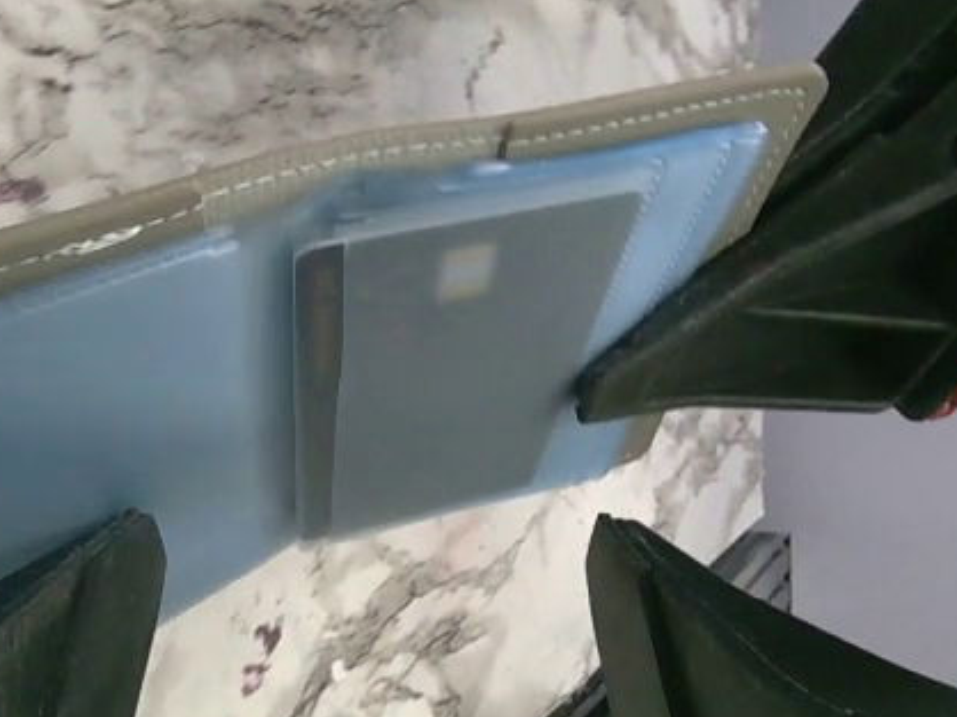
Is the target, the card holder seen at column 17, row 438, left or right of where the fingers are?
Left

